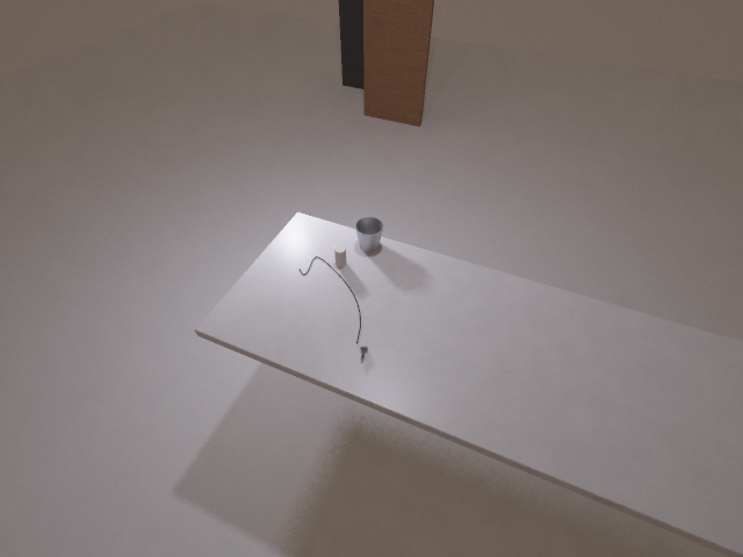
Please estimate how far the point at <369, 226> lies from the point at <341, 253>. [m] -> 0.149
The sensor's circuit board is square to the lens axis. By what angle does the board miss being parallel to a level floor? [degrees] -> 42
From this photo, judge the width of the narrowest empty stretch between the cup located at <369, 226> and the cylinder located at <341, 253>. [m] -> 0.058
